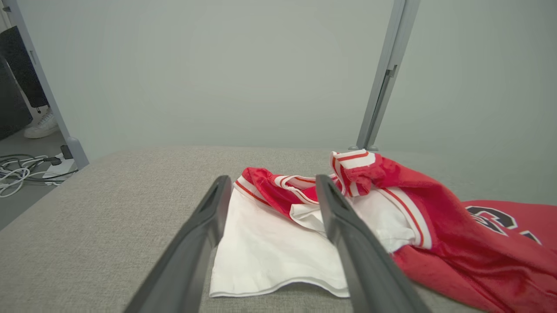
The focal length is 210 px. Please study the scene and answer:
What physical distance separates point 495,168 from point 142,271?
1.951ft

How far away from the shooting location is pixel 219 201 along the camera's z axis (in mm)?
86

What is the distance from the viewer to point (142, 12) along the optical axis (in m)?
0.522

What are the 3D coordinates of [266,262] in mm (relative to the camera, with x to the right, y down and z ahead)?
(-11, 89, 197)

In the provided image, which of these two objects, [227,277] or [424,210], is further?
[424,210]

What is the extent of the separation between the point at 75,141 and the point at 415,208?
984 mm

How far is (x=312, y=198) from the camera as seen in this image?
0.224 m

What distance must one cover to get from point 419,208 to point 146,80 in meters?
0.727

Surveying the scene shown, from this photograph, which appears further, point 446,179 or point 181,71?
point 181,71

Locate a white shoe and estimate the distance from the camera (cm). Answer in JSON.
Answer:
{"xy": [41, 126], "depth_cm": 125.5}

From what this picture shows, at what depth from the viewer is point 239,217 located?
24.2 centimetres

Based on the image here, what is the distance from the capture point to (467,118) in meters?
0.690

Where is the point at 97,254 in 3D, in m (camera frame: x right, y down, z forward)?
(-0.178, 0.085, 0.201)

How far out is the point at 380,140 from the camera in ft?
2.436

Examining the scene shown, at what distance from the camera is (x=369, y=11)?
0.534 m

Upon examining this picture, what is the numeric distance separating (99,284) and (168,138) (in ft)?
2.003

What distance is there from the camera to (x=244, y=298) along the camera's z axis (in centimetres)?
17.2

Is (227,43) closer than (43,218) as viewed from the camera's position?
No
